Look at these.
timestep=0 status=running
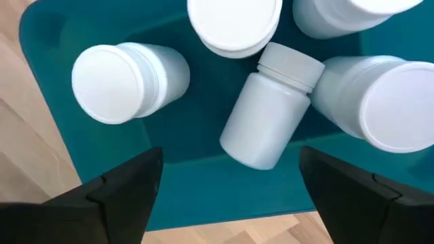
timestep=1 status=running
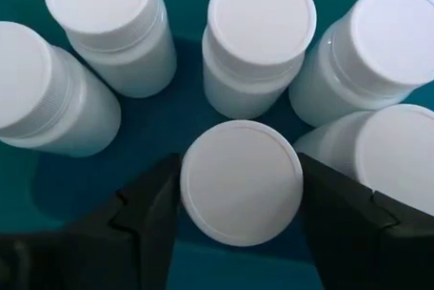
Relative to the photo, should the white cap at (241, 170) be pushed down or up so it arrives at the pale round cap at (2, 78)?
up
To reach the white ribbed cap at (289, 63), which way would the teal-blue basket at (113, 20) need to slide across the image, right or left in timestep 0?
right
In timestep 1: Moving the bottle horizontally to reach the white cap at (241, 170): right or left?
right
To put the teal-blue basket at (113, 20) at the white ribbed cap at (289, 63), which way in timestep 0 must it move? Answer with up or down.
down
